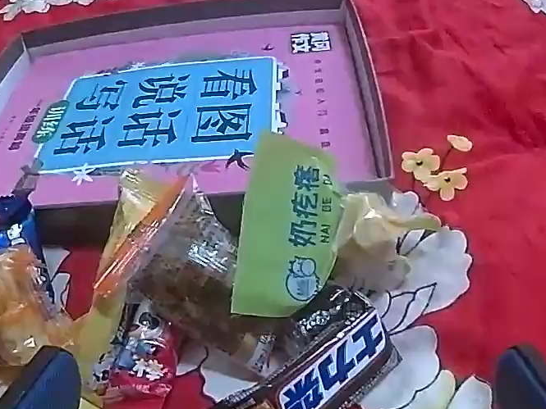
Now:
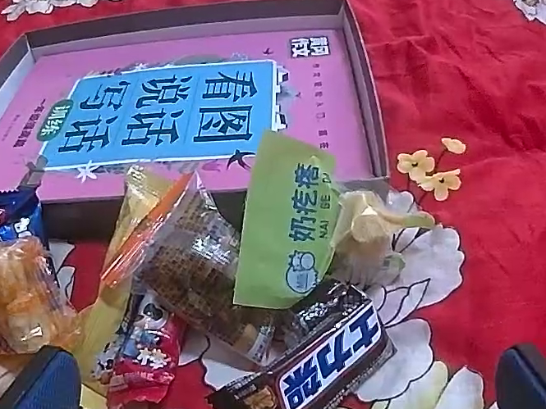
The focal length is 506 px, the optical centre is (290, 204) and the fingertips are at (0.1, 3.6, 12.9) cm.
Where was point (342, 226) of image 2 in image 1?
[345, 230]
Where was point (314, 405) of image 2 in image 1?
out of view
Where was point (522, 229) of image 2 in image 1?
[533, 230]
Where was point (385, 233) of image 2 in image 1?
[389, 236]
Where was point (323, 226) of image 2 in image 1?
[325, 230]
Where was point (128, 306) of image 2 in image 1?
[123, 315]
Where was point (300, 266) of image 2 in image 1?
[301, 272]
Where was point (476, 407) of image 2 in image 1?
out of view
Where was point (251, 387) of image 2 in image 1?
[250, 401]
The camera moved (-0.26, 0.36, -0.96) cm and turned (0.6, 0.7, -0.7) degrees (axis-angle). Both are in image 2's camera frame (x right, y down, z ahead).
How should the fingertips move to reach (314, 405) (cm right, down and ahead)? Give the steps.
Match in image 1: out of view, so can't triangulate
Estimated depth ~ 18.5 cm
Right of the camera ~ 0.9 cm
Down from the camera ~ 7.8 cm
From the fingertips = (right, down, depth) - fingertips = (0.9, 7.8, 18.5) - (0.1, 3.6, 12.9) = (0.8, 4.2, 5.6) cm
Between the fingers? no
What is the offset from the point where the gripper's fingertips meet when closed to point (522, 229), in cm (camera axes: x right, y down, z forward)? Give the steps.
Match in image 1: (533, 230)
Lens distortion: too large to triangulate
Estimated depth ~ 24.8 cm
Right of the camera ~ 12.3 cm
Down from the camera ~ 1.3 cm
From the fingertips = (right, down, depth) - fingertips = (12.3, 1.3, 24.8) - (0.1, 3.6, 12.9) = (12.2, -2.3, 11.9) cm
Between the fingers? no
